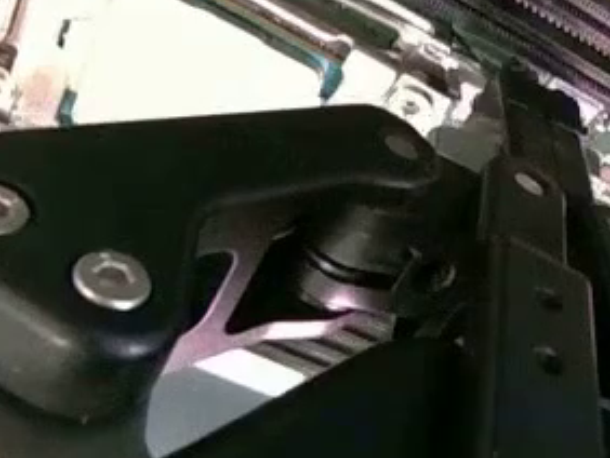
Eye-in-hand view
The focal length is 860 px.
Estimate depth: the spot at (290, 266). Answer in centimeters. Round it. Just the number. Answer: 11
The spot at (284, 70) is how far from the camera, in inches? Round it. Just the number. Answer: 6
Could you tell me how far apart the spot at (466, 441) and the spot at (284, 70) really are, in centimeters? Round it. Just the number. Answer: 10
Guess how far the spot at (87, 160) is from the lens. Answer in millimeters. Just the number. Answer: 89
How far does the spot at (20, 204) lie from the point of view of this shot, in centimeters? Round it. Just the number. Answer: 8
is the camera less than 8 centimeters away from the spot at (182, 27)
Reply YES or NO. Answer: NO
